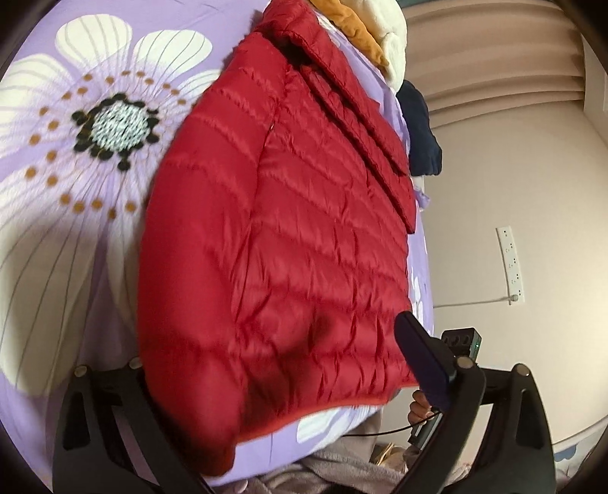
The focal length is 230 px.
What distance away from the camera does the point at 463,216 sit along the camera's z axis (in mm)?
1085

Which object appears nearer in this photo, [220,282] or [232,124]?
[220,282]

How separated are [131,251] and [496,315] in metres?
1.266

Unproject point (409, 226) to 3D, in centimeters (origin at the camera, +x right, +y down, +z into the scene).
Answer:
(20.1, -4.1, 41.1)

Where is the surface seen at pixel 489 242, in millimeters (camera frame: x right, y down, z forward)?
(975, -27, 941)

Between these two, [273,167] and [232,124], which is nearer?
[232,124]

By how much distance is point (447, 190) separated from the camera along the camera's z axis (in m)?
1.199

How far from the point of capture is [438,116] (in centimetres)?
126.7

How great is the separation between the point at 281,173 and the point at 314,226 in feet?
0.135

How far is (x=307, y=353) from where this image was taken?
120 millimetres

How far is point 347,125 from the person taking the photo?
0.810 ft

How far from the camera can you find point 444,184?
122.5 centimetres

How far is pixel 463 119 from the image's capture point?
1.231 m

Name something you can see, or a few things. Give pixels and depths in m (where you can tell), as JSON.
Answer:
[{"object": "bed", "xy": [76, 266]}, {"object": "red puffer jacket", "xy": [289, 236], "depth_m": 0.136}]

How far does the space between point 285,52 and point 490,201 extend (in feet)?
4.456

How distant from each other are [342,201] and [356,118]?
0.152 metres

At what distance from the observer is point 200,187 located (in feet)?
0.307

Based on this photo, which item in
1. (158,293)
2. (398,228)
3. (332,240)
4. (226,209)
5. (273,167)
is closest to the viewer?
(158,293)
